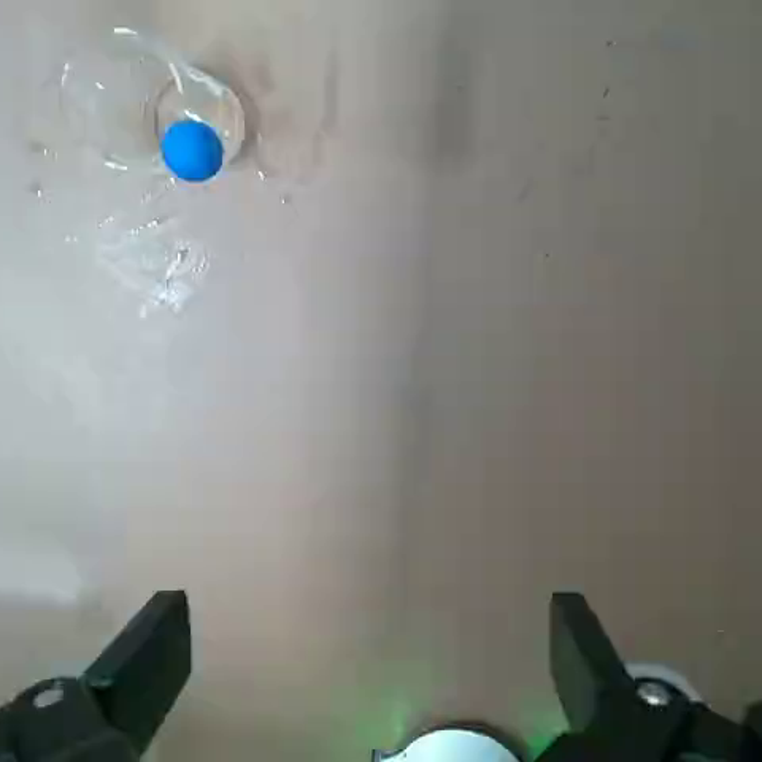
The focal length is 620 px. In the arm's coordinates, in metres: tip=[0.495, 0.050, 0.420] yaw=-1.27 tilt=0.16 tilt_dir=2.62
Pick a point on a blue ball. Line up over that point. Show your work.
Blue ball: at (192, 151)
Spot straight below the gripper: (455, 340)
Error right in the image ~ -0.141 m
Error up in the image ~ 0.140 m
Image right, in the arm's axes = (cos(yaw), sin(yaw)) = (cos(-1.27), sin(-1.27)) = (0.296, -0.955)
Image up, in the arm's axes = (-sin(yaw), cos(yaw)) = (0.955, 0.296)
Move = error right * image right + error up * image up = -0.141 * (0.296, -0.955) + 0.140 * (0.955, 0.296) = (0.092, 0.176) m
New position = tip + move = (0.495, 0.050) + (0.092, 0.176) = (0.587, 0.226) m
Length of the move = sqrt(0.092**2 + 0.176**2) = 0.199 m
Lined up before the move (within 0.02 m)? 0.199 >= 0.02, so no
